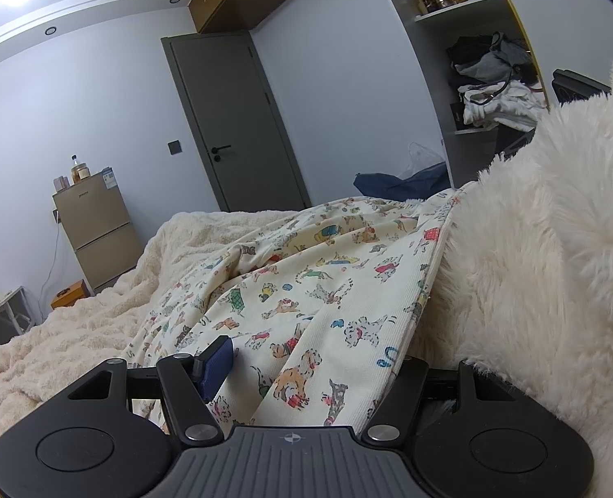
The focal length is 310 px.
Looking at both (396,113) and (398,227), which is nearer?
(398,227)

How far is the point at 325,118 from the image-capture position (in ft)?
6.955

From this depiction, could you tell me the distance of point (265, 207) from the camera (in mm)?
2407

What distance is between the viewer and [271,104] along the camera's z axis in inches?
93.46

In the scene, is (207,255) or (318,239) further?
(207,255)

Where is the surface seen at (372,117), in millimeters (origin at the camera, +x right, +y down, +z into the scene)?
(426, -854, 1828)

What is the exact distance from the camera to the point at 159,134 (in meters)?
1.880

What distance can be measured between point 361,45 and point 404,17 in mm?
702

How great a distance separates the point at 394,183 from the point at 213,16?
6.014ft

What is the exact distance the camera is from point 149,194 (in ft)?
6.127

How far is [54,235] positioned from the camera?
1.462m

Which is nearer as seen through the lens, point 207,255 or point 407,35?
point 207,255

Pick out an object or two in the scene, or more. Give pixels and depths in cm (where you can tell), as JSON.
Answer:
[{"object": "fridge", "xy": [95, 235], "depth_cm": 133.9}, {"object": "fluffy cream blanket", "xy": [78, 332], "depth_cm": 64.3}, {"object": "grey door", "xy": [237, 119], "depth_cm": 220.6}, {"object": "fluffy white mound", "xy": [548, 242]}]

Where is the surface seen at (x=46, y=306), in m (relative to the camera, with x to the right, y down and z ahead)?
(-1.662, 0.335, 1.414)

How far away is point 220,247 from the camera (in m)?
0.672

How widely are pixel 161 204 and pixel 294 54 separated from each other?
4.850 ft

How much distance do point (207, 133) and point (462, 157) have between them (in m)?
1.727

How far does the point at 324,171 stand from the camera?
2388mm
